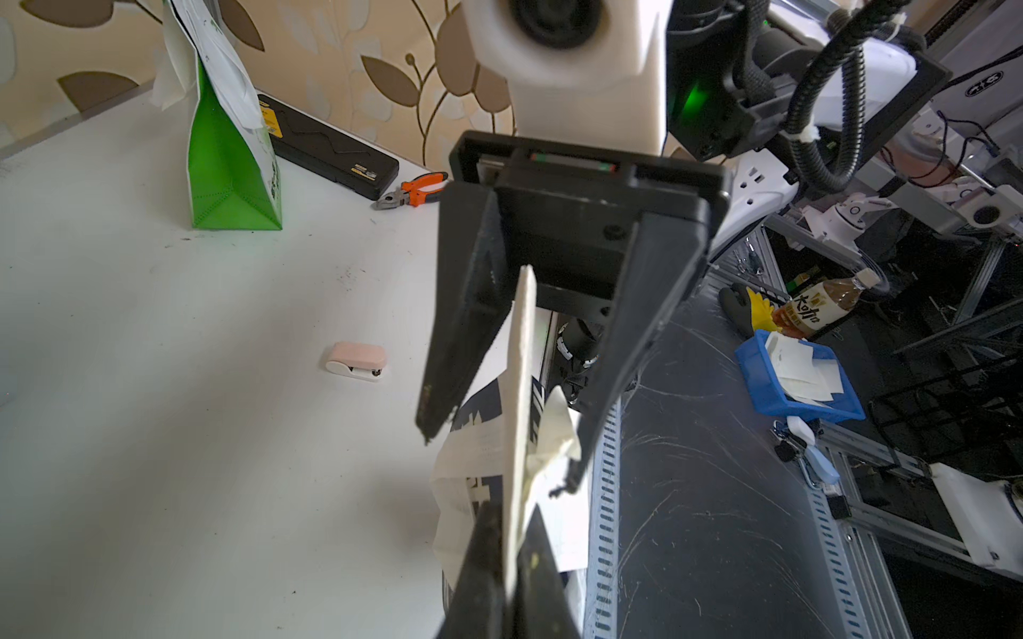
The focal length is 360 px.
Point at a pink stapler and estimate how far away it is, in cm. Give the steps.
Position in the image: (357, 363)
Edges: (327, 354), (385, 366)
Apparent size = sqrt((385 - 327)**2 + (366 - 354)**2) = 59 px
Actual size ~ 6.7 cm
Distance = focal length * actual size / apparent size = 360 * 6.7 / 59 = 40.9 cm
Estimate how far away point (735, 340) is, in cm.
68.8
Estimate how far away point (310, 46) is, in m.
0.628
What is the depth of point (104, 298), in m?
0.377
